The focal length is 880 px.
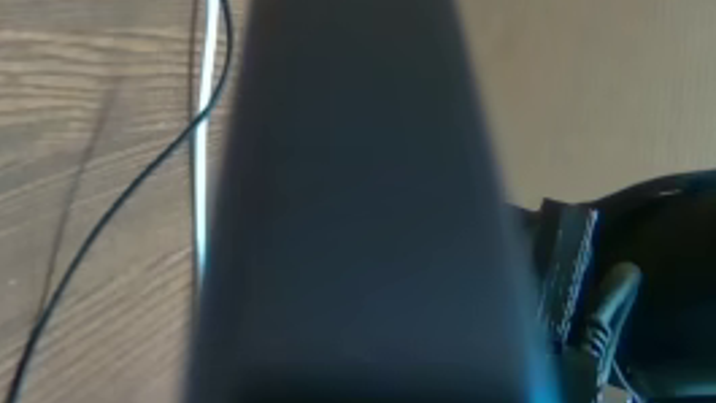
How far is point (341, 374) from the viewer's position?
0.047 metres

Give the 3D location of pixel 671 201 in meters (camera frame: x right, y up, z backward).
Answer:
(0.085, 0.000, -0.247)

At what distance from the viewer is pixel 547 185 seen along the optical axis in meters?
1.018

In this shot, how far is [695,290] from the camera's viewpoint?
0.777 ft

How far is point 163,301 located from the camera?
0.646 m

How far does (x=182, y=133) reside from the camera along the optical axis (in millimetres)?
645

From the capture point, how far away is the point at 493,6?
39.01 inches

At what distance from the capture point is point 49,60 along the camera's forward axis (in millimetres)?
496

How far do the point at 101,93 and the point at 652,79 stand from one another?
63.2 cm

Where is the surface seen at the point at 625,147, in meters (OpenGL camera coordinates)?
(0.289, 0.061, -0.983)

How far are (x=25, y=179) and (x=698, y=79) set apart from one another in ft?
2.358

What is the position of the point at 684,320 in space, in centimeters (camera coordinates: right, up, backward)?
(8.5, -3.1, -24.0)

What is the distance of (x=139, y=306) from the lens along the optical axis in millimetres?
615

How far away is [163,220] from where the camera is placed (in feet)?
2.080
